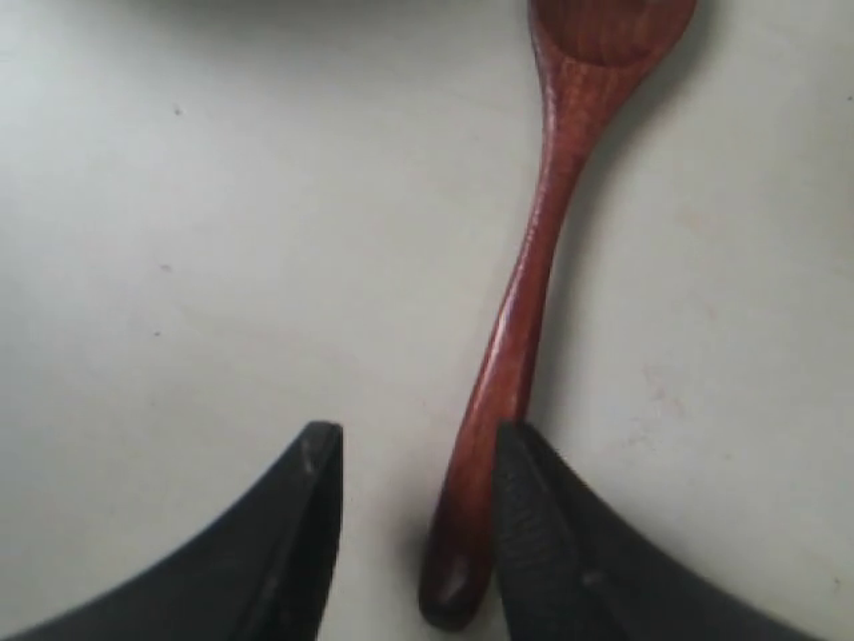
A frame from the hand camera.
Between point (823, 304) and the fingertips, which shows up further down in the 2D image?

the fingertips

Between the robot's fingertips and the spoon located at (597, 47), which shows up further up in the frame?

the spoon located at (597, 47)

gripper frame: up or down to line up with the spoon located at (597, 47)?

up

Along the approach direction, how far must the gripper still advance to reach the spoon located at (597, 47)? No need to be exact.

around 6 cm

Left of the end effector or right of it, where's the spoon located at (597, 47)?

right

